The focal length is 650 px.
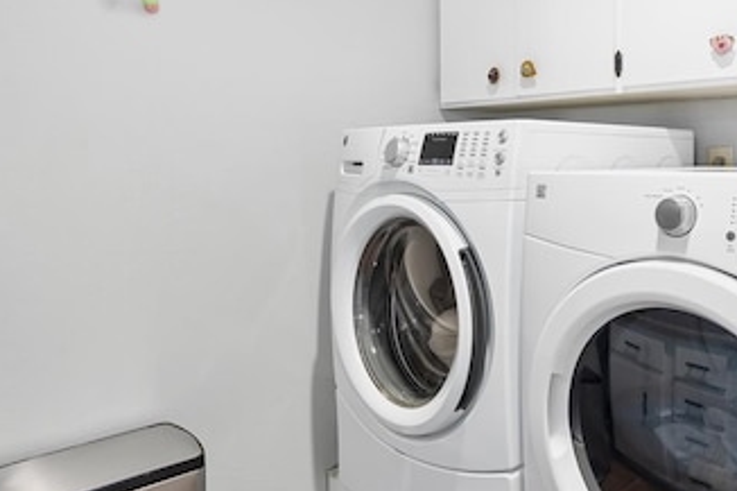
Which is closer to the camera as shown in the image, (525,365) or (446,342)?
(525,365)

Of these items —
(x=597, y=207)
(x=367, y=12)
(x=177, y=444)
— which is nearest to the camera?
(x=597, y=207)

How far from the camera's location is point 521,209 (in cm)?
137

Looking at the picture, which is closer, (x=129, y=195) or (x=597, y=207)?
(x=597, y=207)

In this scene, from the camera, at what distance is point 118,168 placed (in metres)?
1.69

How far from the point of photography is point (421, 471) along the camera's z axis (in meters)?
1.66

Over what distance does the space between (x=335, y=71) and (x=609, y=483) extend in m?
1.37

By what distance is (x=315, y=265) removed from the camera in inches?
80.5

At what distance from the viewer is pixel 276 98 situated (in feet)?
6.26

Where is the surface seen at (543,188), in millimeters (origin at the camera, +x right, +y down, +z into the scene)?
(356, -116, 1272)

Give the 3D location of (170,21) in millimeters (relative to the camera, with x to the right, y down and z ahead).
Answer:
(-510, -590, 1710)

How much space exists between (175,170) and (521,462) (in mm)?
1116

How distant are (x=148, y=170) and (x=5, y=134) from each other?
314mm

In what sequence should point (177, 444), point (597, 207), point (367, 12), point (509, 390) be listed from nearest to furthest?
1. point (597, 207)
2. point (509, 390)
3. point (177, 444)
4. point (367, 12)

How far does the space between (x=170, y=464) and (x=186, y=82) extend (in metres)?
0.93

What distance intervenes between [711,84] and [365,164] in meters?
0.90

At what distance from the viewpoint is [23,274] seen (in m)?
1.60

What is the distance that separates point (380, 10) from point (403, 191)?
2.60 ft

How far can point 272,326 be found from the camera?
1.98 m

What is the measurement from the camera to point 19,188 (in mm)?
1568

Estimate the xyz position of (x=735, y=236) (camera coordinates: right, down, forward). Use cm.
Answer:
(58, -1, 97)

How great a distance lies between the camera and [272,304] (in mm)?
1974

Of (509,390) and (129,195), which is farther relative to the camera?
(129,195)
